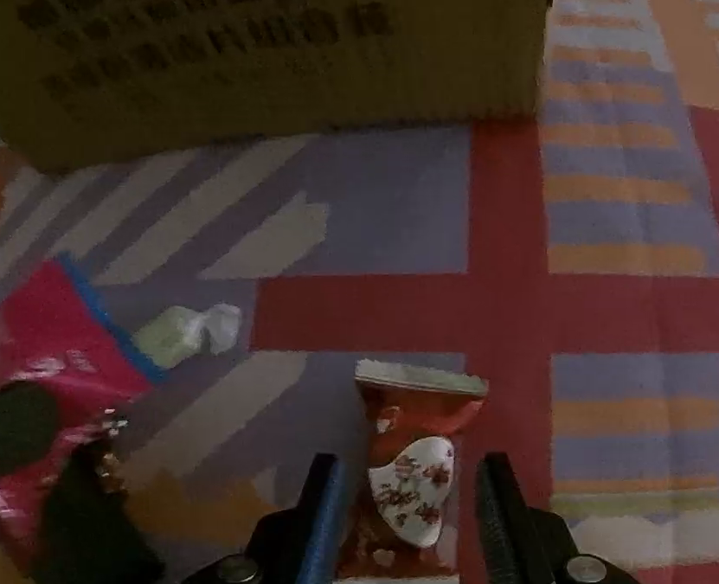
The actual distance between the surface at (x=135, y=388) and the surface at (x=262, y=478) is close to 0.057 m.
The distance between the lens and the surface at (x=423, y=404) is 0.133 m.
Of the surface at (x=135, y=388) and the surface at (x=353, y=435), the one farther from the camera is the surface at (x=353, y=435).
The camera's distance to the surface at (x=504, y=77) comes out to 0.158 m.
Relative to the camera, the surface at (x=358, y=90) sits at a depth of 0.172 m.
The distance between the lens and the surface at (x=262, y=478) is 0.150 m.
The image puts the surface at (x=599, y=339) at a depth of 0.145 m.
